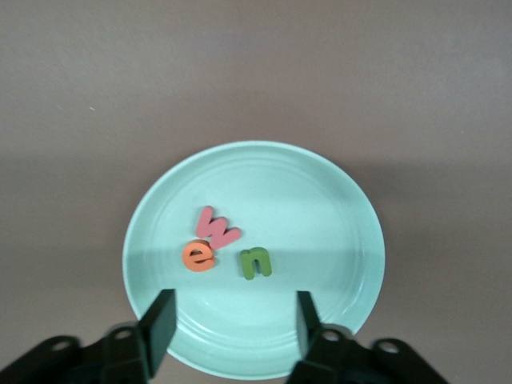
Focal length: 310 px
The blue plate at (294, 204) lies to the gripper's right.
Measured in the wrist cam image, the blue plate's vertical distance from the end effector's aim line is 4.1cm up.
The along-axis distance from the fingertips to the blue plate works out to 8.5cm.
